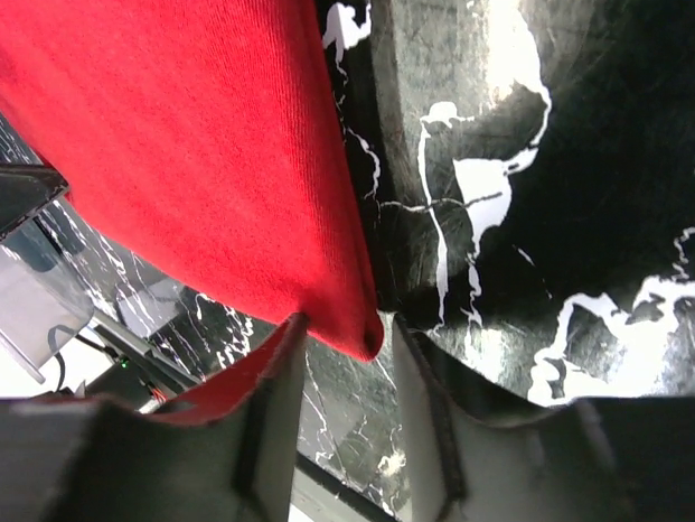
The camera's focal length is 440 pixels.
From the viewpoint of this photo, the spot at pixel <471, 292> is 4.7 inches away.
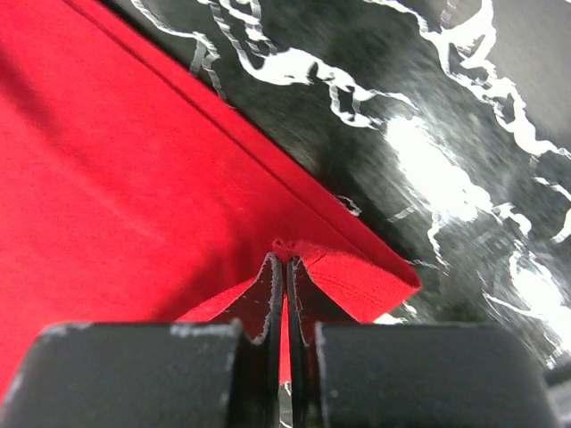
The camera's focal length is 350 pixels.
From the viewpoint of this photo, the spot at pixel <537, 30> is 5.6 inches away.
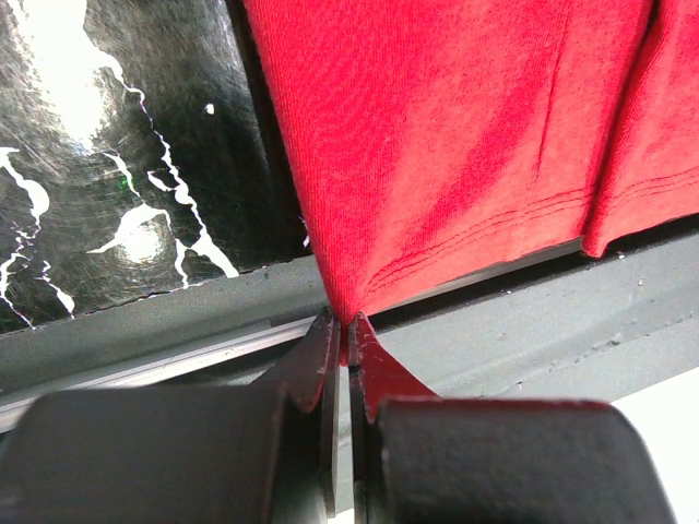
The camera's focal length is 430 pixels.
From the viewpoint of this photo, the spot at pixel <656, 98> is 5.7 inches away.
